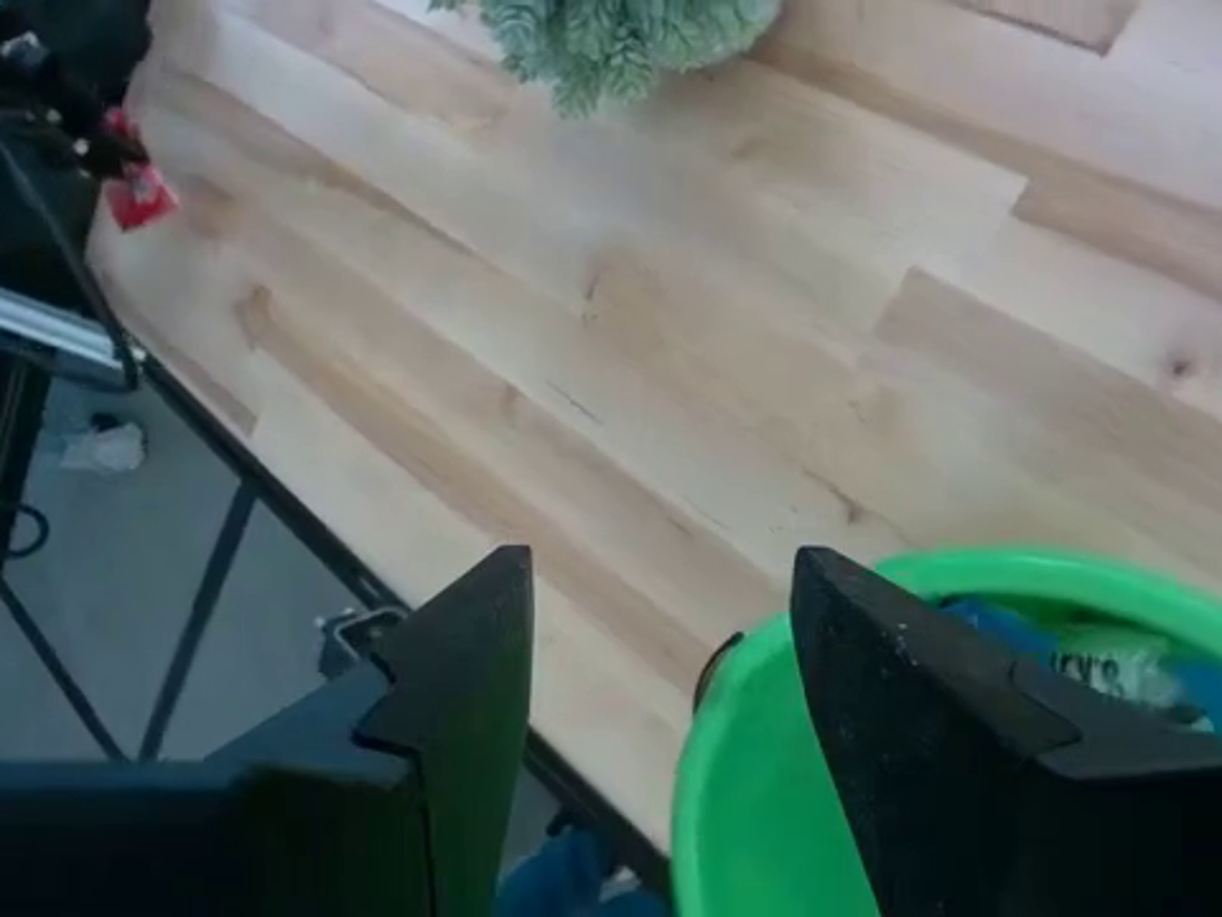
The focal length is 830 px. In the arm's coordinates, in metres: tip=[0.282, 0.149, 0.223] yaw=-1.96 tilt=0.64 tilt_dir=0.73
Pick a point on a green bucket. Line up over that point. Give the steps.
Green bucket: pixel (767, 862)
Going straight down, the gripper lands at: (996, 455)
Offset right in the image ≈ -0.041 m
Offset up in the image ≈ -0.116 m
Image right, in the arm's axes = (cos(yaw), sin(yaw)) = (cos(-1.96), sin(-1.96)) = (-0.379, -0.925)
Image up, in the arm's axes = (-sin(yaw), cos(yaw)) = (0.925, -0.379)
Move = offset right × image right + offset up × image up = -0.041 × (-0.379, -0.925) + (-0.116) × (0.925, -0.379) = (-0.092, 0.082) m
Goal = tip + move = (0.282, 0.149) + (-0.092, 0.082) = (0.190, 0.231) m
Length of the move = √((-0.092)² + 0.082²) = 0.123 m
Lined up before the move (within 0.02 m)? 0.123 ≥ 0.02, so no
